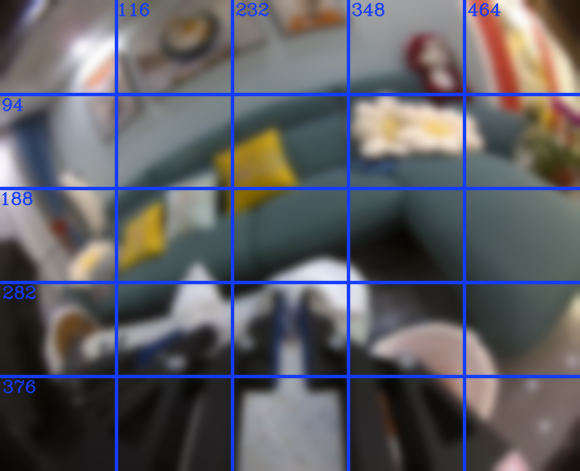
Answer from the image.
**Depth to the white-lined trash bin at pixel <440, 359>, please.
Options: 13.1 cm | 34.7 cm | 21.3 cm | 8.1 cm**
34.7 cm

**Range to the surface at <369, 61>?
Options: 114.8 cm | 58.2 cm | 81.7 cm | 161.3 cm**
114.8 cm

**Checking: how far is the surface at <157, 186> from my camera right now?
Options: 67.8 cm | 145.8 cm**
145.8 cm

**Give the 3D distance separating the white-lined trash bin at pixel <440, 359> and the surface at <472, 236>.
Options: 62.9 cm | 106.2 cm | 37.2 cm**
37.2 cm

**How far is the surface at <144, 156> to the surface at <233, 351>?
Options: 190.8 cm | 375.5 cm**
190.8 cm

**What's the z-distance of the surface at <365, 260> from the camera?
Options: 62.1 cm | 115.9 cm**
115.9 cm

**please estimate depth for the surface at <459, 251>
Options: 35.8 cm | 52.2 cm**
52.2 cm

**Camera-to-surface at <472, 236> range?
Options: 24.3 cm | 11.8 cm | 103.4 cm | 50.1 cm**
50.1 cm

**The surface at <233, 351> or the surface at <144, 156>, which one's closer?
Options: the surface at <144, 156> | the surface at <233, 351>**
the surface at <233, 351>

